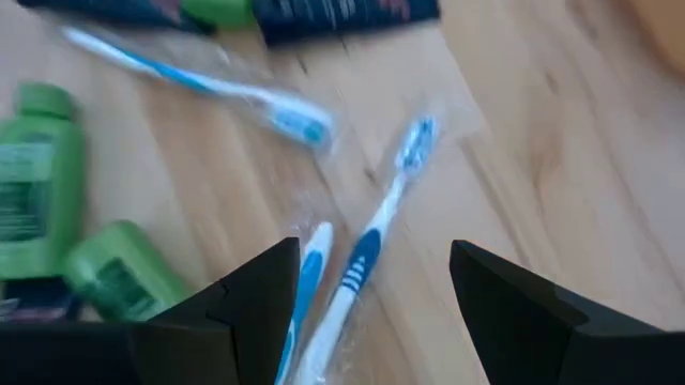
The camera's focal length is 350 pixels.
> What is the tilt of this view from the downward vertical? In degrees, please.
8 degrees.
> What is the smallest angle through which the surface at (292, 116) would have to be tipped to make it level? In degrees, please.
5 degrees.
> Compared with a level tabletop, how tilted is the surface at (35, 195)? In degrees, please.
13 degrees.
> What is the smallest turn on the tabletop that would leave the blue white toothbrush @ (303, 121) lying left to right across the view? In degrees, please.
24 degrees.
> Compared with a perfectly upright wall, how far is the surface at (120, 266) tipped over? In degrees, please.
82 degrees.
